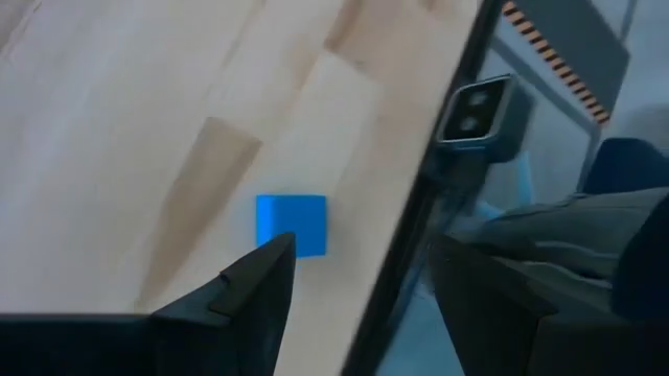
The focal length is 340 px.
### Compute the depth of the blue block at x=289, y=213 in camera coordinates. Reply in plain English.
The range from the camera to the blue block at x=289, y=213 is 161 mm.

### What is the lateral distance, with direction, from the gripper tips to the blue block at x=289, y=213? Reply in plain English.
The side-to-side move that centers the gripper on the blue block at x=289, y=213 is 33 mm left.

